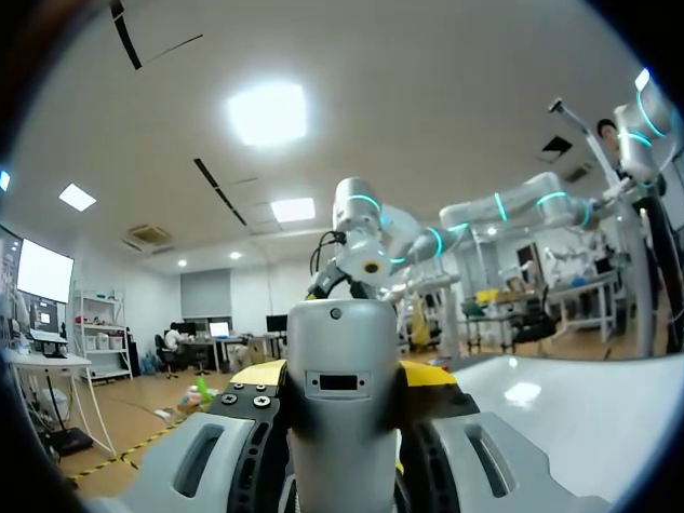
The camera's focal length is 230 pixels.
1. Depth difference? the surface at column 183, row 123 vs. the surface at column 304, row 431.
Close to 4.3 ft.
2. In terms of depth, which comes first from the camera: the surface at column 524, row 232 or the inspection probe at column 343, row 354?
Closer: the inspection probe at column 343, row 354
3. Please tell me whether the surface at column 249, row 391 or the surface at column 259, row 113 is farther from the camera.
the surface at column 259, row 113
